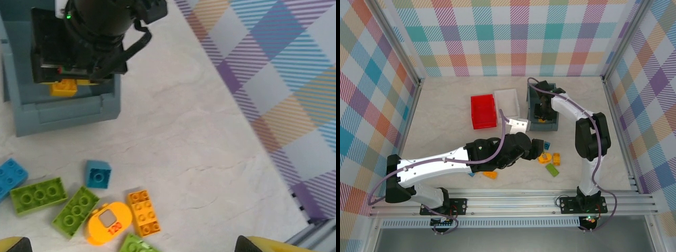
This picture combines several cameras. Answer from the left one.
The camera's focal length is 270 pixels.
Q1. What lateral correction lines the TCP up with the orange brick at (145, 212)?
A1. right by 1.9 cm

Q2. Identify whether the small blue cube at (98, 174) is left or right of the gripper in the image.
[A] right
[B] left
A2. [B]

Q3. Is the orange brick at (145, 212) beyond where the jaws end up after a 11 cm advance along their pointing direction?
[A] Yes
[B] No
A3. [A]

